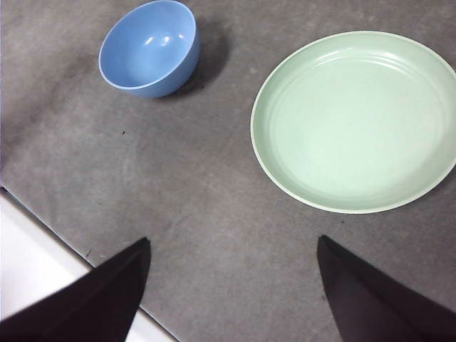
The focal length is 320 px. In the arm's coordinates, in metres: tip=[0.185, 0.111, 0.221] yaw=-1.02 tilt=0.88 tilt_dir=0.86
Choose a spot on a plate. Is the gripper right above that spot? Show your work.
Plate: pixel (356, 121)
Where the gripper would land: (307, 293)
Gap right in the image ≈ 0.067 m
Gap up in the image ≈ 0.167 m
Image right, in the arm's axes = (cos(yaw), sin(yaw)) = (cos(-1.02), sin(-1.02)) = (0.523, -0.852)
Image up, in the arm's axes = (-sin(yaw), cos(yaw)) = (0.852, 0.523)
Move = gap right × image right + gap up × image up = 0.067 × (0.523, -0.852) + 0.167 × (0.852, 0.523) = (0.177, 0.030) m
Goal = tip + move = (0.185, 0.111) + (0.177, 0.030) = (0.362, 0.141) m
Length of the move = √(0.177² + 0.030²) = 0.180 m
Lined up (within 0.02 m)? 0.180 ≥ 0.02, so no
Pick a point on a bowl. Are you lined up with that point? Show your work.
Bowl: pixel (148, 48)
Where the gripper would land: (307, 293)
Gap right in the image ≈ -0.183 m
Gap up in the image ≈ 0.321 m
Image right, in the arm's axes = (cos(yaw), sin(yaw)) = (cos(-1.02), sin(-1.02)) = (0.523, -0.852)
Image up, in the arm's axes = (-sin(yaw), cos(yaw)) = (0.852, 0.523)
Move = gap right × image right + gap up × image up = -0.183 × (0.523, -0.852) + 0.321 × (0.852, 0.523) = (0.178, 0.324) m
Goal = tip + move = (0.185, 0.111) + (0.178, 0.324) = (0.363, 0.435) m
Length of the move = √(0.178² + 0.324²) = 0.370 m
Lined up (within 0.02 m)? 0.370 ≥ 0.02, so no
